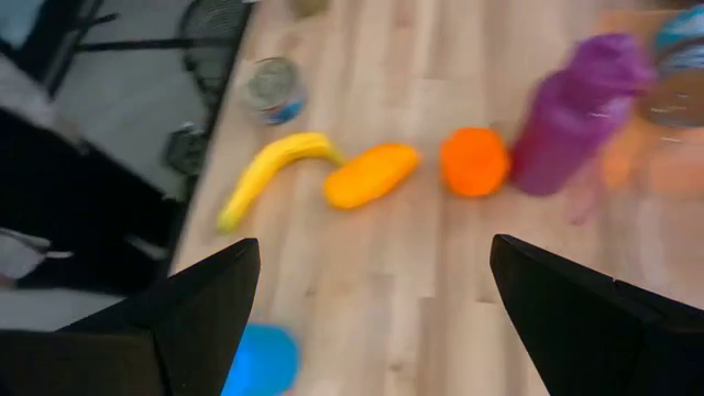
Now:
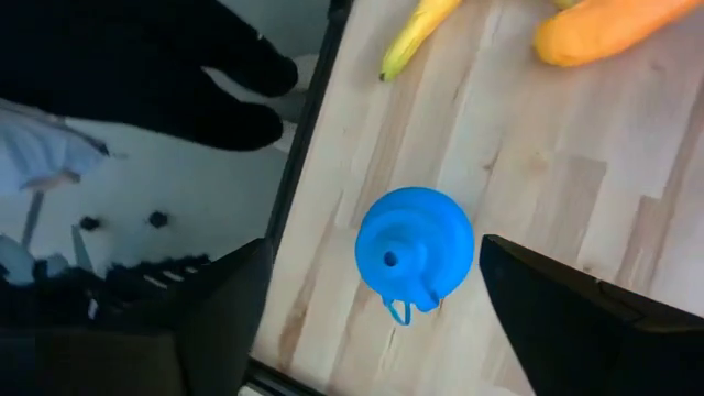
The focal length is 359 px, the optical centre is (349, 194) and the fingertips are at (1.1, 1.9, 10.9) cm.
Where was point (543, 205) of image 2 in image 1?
[355, 318]
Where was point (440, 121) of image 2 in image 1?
[270, 261]
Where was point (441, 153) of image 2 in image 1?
[273, 287]
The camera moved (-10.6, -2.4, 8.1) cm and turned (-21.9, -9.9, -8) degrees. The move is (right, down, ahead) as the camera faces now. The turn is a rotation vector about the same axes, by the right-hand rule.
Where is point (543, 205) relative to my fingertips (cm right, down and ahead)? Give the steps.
In image 1: (355, 318)
Lens distortion: small
With the camera's turn undone = (355, 318) rotated by (21.9, 9.9, 8) degrees = (409, 181)
Parallax in x = 409 - 543 = -134 px
Pixels from centre = 409 - 349 = 60 px
Depth = (focal length · move right - pixels from centre · move ahead) / parallax = (359 · (-10.6) - 60 · 8.1) / (-134) = (-3805.4 - 486) / (-134) = -4291.4 / (-134) = 32.0 cm
Right of the camera ≈ 17.4 cm
Down from the camera ≈ 0.9 cm
Offset = (right, down, depth) - fingertips = (17.4, 0.9, 32.0) - (1.1, 1.9, 10.9) = (16.3, -1.0, 21.1) cm
Is that point where the fingertips would close? no
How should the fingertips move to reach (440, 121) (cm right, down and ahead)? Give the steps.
In image 1: (270, 261)
Lens distortion: small
With the camera's turn undone = (270, 261) rotated by (21.9, 9.9, 8) degrees = (335, 115)
Parallax in x = 335 - 440 = -105 px
Pixels from centre = 335 - 349 = -14 px
Depth = (focal length · move right - pixels from centre · move ahead) / parallax = (359 · (-10.6) - (-14) · 8.1) / (-105) = (-3805.4 - (-113.4)) / (-105) = -3692 / (-105) = 35.2 cm
Right of the camera = (x - centre x) · depth / focal length = (440 - 349) · 35.2 / 359 = 8.9 cm
Down from the camera = (y - centre y) · depth / focal length = (121 - 194) · 35.2 / 359 = -7.2 cm
Offset = (right, down, depth) - fingertips = (8.9, -7.2, 35.2) - (1.1, 1.9, 10.9) = (7.8, -9.1, 24.3) cm
Is that point where the fingertips would close? no
